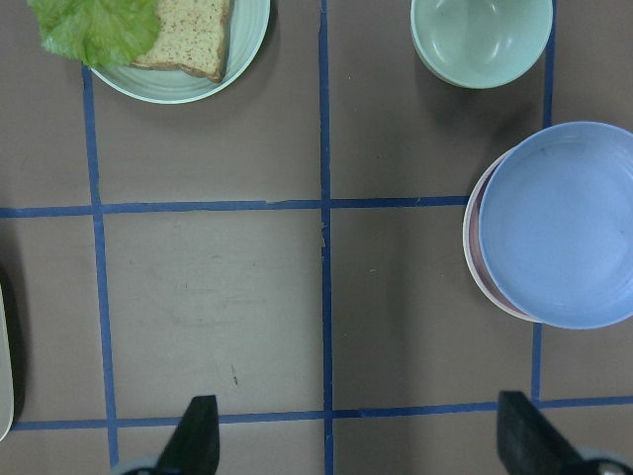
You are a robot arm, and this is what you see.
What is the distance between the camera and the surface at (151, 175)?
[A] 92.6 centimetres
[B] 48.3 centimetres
B
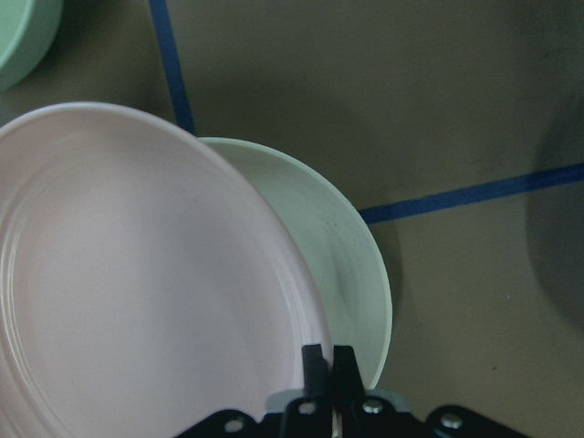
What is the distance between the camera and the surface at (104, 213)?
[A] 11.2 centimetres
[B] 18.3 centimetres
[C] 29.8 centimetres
B
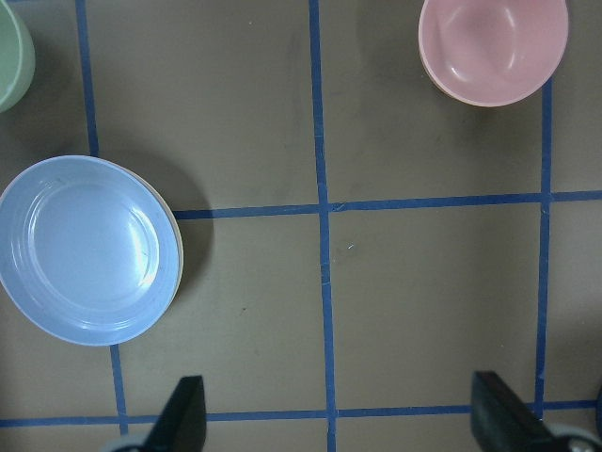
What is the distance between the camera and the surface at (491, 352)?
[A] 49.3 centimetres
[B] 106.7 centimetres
A
